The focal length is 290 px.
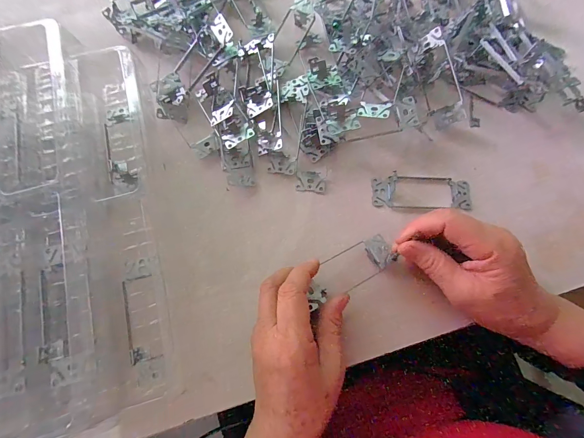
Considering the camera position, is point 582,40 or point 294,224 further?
point 582,40

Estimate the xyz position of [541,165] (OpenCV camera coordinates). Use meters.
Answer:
(0.281, -0.060, 0.329)

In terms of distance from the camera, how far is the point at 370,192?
32.4cm

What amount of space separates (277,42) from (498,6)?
277 millimetres

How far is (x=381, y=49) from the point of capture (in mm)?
345

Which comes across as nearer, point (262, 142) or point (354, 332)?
point (354, 332)

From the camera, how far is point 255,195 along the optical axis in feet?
1.070

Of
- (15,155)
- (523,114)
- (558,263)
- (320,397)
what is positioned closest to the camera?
(320,397)

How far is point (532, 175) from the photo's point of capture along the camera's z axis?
32.8 cm

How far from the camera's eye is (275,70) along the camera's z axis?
1.154 ft

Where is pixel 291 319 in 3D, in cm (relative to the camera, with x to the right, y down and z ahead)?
(0.0, 7.9, 22.8)

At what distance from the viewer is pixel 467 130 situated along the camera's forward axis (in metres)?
0.341

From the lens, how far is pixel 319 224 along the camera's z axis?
12.45 inches

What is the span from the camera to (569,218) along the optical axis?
313 mm

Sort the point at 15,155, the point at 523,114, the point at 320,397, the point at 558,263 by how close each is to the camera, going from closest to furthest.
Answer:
1. the point at 320,397
2. the point at 15,155
3. the point at 558,263
4. the point at 523,114

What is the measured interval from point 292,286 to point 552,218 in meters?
0.295

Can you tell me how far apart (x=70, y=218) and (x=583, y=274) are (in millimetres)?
496

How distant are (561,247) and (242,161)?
14.01 inches

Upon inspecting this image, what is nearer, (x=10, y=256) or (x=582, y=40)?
(x=10, y=256)

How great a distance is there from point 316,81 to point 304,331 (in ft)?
0.877

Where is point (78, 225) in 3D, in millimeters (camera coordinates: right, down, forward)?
(-186, 5, 253)

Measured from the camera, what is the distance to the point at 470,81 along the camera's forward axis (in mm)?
353

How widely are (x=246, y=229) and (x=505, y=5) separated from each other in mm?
419
